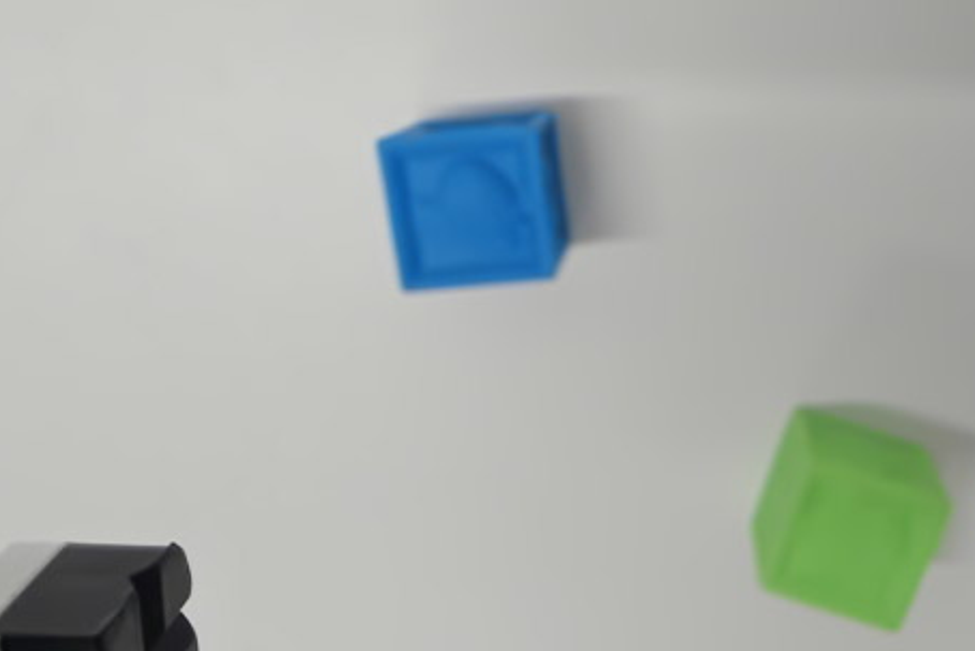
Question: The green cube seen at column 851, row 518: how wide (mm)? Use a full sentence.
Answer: The width of the green cube seen at column 851, row 518 is 71 mm.

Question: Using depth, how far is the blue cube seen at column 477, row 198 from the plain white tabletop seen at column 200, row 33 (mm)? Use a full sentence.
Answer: Between the blue cube seen at column 477, row 198 and the plain white tabletop, the distance is 132 mm.

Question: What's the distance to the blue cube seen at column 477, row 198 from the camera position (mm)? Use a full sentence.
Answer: The depth of the blue cube seen at column 477, row 198 is 369 mm.

